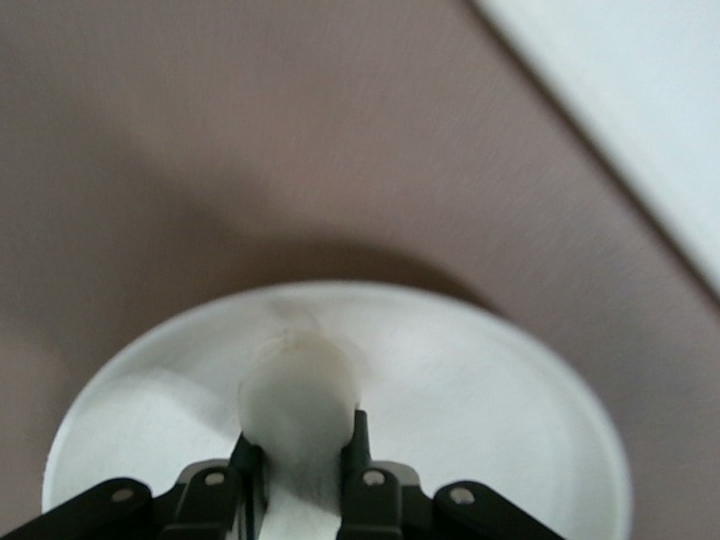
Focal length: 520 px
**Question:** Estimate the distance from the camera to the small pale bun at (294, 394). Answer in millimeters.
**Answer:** Approx. 137 mm

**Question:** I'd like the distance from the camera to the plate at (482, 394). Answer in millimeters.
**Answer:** Approx. 183 mm

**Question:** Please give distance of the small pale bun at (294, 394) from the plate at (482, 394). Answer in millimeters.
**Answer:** Approx. 76 mm

